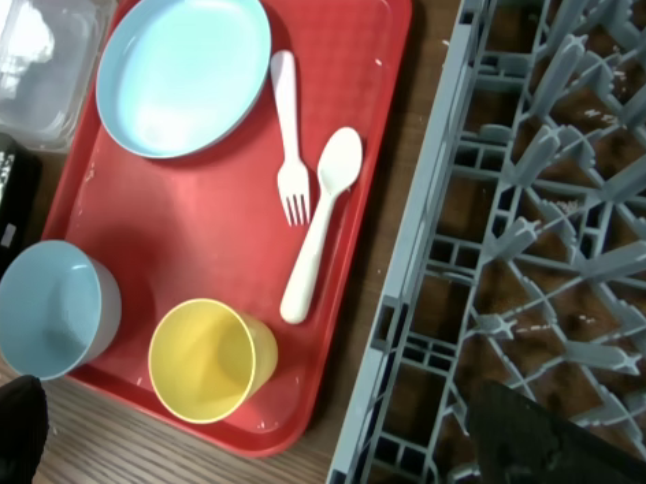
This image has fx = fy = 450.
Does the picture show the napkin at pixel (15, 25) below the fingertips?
no
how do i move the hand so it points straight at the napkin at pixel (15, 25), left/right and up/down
left: 0.22 m, up: 0.08 m
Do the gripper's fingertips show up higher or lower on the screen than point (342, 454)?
higher
